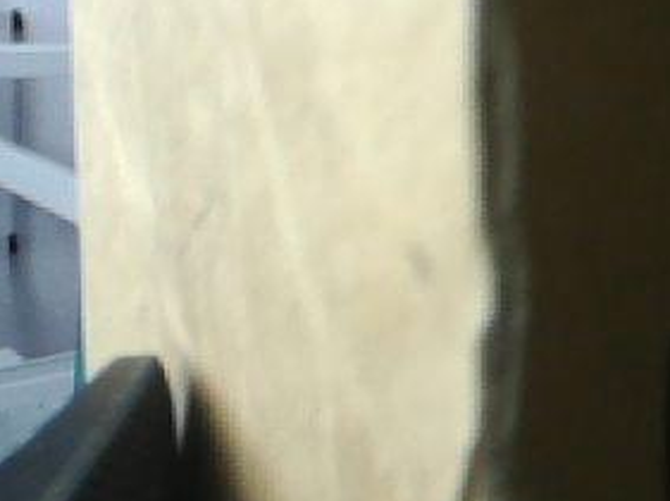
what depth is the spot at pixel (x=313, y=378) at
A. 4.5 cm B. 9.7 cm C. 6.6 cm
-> B
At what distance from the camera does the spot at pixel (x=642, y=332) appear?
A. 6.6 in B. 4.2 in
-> B
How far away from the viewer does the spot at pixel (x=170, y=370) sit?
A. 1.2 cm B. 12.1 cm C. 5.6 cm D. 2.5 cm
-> B
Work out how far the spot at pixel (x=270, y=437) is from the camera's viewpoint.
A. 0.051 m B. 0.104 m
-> B
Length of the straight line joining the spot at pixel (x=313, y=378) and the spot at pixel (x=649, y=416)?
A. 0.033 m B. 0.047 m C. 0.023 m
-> A
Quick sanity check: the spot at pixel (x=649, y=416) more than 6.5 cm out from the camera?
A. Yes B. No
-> A
